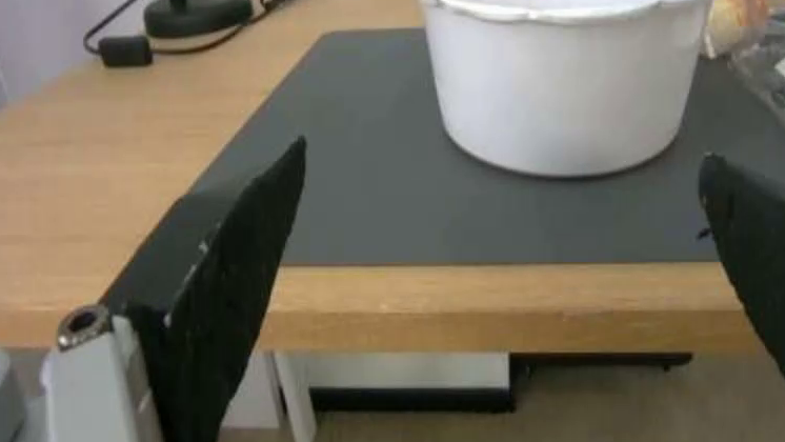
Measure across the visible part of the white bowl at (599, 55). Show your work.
Actual span ≈ 17.5 cm
Edges: (430, 55), (697, 55)
Apparent span = 697 - 430 = 267 px
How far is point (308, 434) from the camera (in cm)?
123.1
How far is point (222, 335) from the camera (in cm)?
9.0
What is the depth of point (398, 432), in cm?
123.9
